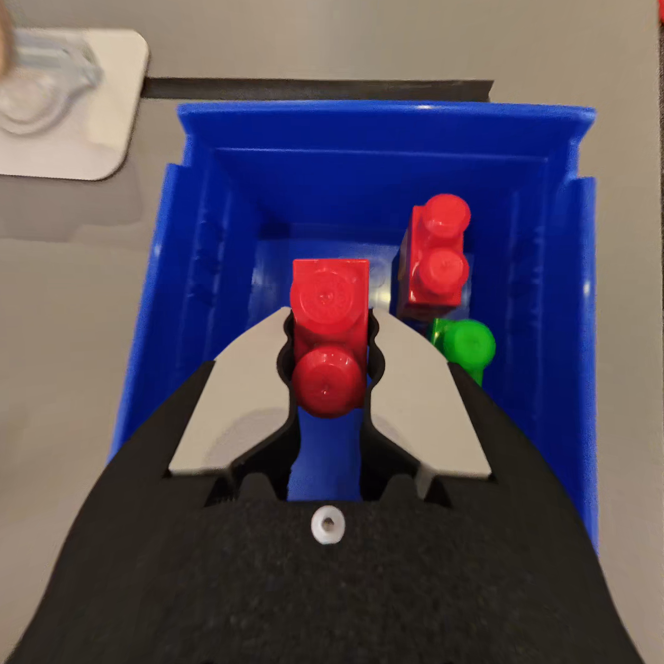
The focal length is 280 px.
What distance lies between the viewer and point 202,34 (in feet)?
0.94

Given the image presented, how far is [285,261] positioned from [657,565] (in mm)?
348

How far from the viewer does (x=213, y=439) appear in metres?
0.07

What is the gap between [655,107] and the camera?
23.1 centimetres

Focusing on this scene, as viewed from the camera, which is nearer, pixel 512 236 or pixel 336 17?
pixel 512 236

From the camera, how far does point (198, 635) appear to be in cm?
3.8

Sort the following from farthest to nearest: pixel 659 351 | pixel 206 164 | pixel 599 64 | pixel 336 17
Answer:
pixel 336 17, pixel 599 64, pixel 659 351, pixel 206 164

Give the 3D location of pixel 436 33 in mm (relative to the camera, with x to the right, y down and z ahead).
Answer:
(98, -279, 261)

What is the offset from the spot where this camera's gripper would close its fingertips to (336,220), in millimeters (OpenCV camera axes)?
(4, -84, 91)

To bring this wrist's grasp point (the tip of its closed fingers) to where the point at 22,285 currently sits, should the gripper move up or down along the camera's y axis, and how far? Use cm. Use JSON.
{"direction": "up", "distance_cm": 3.5}

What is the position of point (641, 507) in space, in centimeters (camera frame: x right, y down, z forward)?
(21.8, 12.4, 19.6)

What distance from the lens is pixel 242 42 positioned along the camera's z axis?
0.28 meters

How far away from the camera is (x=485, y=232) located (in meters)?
0.21

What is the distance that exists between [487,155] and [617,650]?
0.19 m

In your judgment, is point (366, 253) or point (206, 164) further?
point (366, 253)

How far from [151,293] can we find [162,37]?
33.6 centimetres

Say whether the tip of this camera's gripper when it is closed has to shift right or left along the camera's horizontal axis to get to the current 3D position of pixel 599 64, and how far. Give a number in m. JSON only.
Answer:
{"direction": "right", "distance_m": 0.232}

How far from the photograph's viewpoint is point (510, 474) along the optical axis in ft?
0.20

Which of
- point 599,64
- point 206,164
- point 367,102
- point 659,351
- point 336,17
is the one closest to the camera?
point 367,102

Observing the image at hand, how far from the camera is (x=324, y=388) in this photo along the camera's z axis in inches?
3.84

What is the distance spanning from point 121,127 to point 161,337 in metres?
0.27

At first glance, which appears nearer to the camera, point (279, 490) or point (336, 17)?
point (279, 490)

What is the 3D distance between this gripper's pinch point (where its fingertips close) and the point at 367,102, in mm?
110

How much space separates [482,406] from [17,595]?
15.31 inches

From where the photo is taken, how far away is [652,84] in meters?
0.23

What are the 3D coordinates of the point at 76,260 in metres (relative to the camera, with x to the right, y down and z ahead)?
(-0.243, -0.068, 0.265)

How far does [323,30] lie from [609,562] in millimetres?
505
